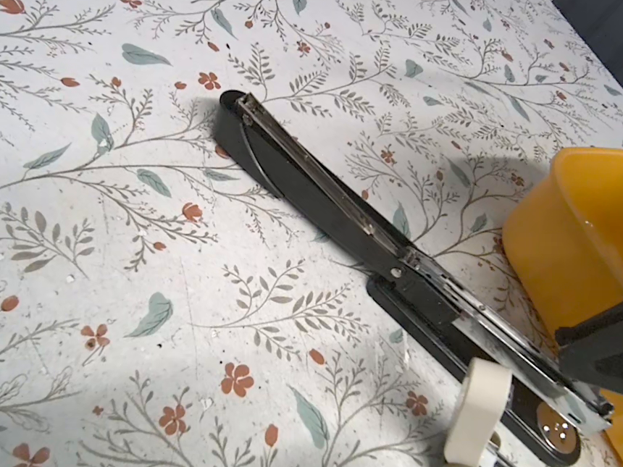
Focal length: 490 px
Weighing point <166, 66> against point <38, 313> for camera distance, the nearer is point <38, 313>.
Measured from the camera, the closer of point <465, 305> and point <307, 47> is point <465, 305>.
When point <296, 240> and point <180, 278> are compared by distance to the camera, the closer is point <180, 278>.
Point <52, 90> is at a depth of two hundred seventy-three millimetres.
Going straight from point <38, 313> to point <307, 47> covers three hundred millimetres.
